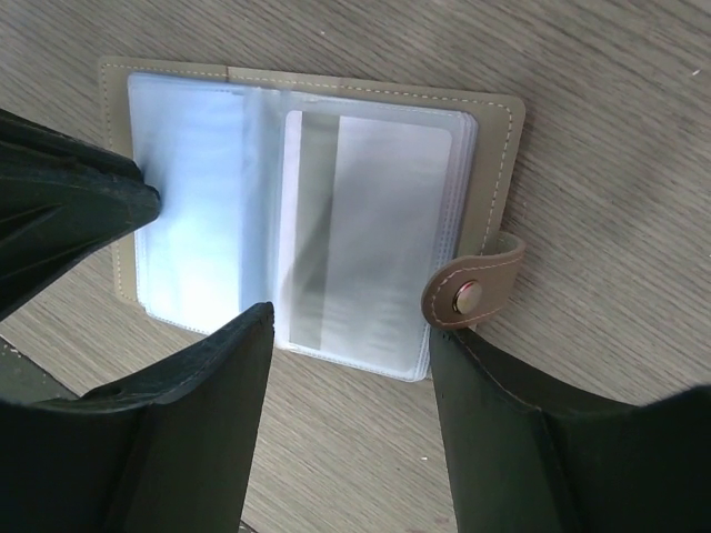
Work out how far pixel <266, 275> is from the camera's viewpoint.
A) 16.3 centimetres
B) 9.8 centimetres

A

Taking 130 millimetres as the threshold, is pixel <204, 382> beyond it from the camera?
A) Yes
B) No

B

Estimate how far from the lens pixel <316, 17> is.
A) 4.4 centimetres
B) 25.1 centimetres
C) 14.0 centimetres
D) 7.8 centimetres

C

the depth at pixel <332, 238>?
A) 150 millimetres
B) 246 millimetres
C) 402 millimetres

A

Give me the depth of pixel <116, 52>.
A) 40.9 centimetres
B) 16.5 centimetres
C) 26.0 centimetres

B

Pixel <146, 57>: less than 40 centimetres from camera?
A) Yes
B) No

A

